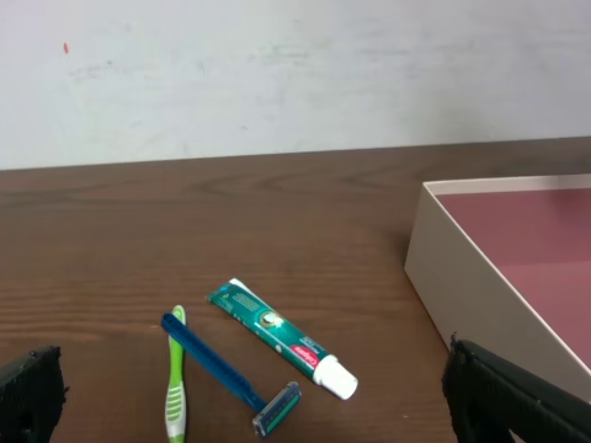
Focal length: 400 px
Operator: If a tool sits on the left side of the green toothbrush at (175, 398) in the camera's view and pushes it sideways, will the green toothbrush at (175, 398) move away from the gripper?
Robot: No
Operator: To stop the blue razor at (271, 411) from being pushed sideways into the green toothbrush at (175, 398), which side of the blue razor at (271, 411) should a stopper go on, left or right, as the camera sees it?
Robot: Left
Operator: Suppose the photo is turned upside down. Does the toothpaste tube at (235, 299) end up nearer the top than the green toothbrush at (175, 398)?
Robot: No
